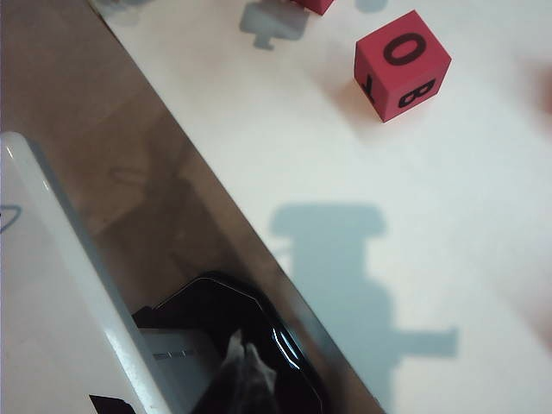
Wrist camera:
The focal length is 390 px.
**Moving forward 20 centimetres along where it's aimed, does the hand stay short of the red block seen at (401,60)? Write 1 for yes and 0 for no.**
1

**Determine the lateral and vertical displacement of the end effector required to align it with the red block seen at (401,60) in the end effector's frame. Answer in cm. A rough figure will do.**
Right: 9 centimetres, up: 2 centimetres

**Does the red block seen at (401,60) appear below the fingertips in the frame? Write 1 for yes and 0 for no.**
0

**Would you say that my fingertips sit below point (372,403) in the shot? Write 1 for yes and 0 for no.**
0

